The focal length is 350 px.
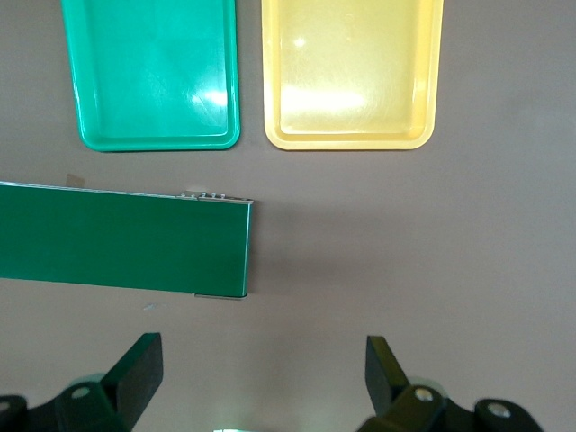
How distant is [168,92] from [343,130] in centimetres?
28.6

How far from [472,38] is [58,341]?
2.905 ft

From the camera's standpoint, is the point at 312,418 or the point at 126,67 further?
the point at 312,418

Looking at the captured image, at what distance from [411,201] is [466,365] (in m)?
0.34

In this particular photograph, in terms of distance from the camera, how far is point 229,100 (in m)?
0.55

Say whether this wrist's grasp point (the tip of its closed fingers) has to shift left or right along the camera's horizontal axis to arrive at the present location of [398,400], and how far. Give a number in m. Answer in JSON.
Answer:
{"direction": "right", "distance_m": 0.043}

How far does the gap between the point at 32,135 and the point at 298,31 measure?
0.46 m

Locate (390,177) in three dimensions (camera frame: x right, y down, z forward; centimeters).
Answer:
(16.7, -6.6, 58.2)

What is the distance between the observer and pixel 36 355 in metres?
0.65

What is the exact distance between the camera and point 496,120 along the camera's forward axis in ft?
1.85

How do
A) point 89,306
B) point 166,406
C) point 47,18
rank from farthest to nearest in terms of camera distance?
point 166,406 → point 89,306 → point 47,18

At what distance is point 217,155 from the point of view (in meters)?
0.57

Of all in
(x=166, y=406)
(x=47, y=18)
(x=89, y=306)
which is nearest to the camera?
(x=47, y=18)

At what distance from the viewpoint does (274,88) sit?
0.54m

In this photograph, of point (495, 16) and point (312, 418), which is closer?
point (495, 16)

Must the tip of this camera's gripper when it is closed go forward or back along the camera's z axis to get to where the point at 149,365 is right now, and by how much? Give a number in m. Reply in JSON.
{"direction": "back", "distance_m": 0.027}

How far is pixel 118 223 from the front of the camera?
52.4 cm

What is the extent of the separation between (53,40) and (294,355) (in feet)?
2.17

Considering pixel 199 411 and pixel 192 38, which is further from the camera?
pixel 199 411

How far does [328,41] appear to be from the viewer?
538mm

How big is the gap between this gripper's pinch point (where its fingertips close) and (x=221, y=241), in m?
0.38

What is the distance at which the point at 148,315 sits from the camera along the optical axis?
0.63m

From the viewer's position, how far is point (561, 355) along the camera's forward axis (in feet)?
2.14

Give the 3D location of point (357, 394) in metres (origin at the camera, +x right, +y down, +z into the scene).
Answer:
(0.130, 0.342, 0.667)

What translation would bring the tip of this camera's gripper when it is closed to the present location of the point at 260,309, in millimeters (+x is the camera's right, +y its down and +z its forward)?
(-43, 106, 465)

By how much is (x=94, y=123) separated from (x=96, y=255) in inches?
8.25

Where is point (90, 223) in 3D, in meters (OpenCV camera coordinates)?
(-0.303, 0.009, 0.524)
